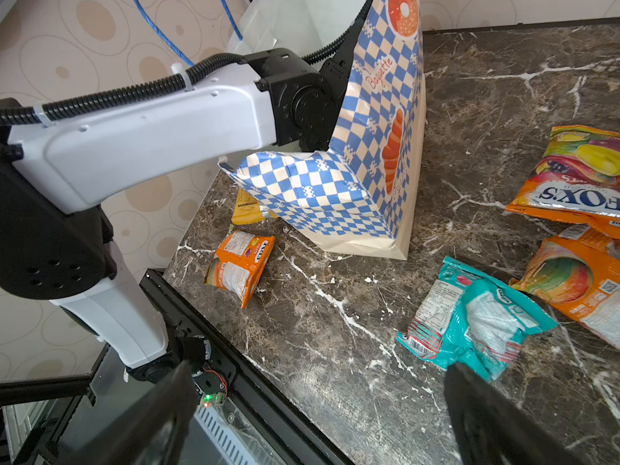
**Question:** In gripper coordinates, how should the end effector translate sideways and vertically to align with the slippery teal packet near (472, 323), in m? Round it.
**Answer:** right 0.18 m; down 0.15 m

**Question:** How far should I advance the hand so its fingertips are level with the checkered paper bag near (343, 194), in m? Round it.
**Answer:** approx. 0.15 m

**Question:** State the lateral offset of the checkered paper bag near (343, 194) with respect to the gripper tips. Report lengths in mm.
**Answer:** right 19 mm

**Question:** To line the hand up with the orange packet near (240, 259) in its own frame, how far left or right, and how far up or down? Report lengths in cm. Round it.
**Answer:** left 16 cm; down 19 cm

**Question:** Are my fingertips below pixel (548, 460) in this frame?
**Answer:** no

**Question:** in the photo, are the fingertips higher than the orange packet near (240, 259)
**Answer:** no

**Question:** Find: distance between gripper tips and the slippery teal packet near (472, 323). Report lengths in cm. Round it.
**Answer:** approx. 29 cm

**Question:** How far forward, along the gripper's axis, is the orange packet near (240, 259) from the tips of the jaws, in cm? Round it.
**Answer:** approx. 37 cm

